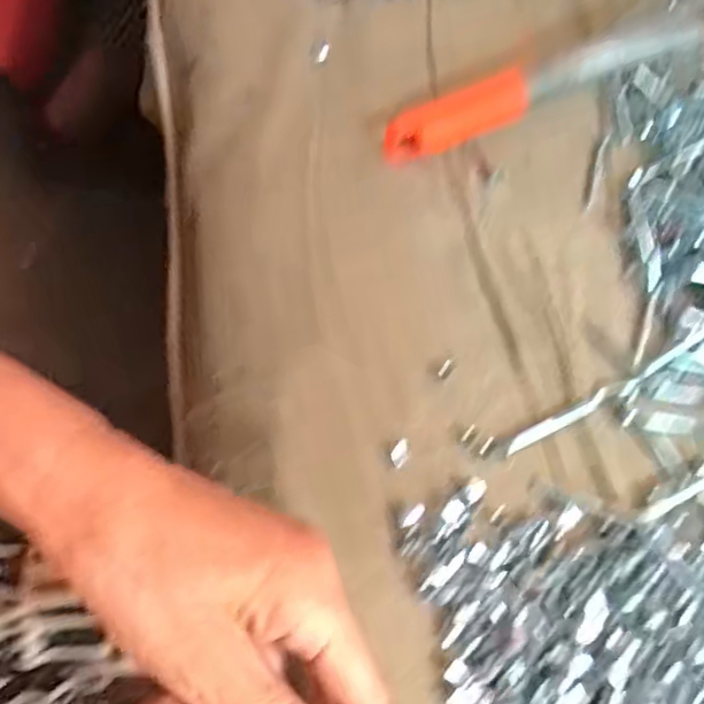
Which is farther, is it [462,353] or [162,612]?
[462,353]

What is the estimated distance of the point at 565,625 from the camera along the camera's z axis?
310 millimetres

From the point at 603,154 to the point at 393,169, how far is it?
0.136 m

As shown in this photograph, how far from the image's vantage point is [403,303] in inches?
15.04

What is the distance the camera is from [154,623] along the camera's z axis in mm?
216

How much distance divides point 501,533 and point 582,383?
0.099 meters

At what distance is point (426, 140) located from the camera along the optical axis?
426mm

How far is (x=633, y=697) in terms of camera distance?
0.294 meters

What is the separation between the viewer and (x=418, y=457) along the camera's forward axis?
0.353 meters

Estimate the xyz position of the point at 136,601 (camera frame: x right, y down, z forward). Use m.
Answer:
(-0.064, 0.074, 0.215)

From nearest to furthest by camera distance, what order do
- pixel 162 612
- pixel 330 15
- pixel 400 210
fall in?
pixel 162 612
pixel 400 210
pixel 330 15

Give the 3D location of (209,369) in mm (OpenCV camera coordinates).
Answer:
(-73, 9, 374)

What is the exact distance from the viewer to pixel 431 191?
1.372 ft

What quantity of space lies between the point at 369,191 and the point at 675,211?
0.182 metres

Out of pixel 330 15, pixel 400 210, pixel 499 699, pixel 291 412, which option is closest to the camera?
pixel 499 699

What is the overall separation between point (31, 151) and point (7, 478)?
99.4 centimetres

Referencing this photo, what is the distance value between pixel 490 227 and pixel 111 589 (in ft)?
0.946

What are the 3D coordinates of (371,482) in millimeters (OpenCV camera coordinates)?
(9, 63, 347)

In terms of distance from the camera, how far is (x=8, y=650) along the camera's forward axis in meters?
0.363

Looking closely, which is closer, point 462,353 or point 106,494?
point 106,494

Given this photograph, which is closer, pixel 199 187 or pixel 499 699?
pixel 499 699

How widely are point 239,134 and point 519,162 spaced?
6.58 inches

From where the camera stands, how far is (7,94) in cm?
102.1
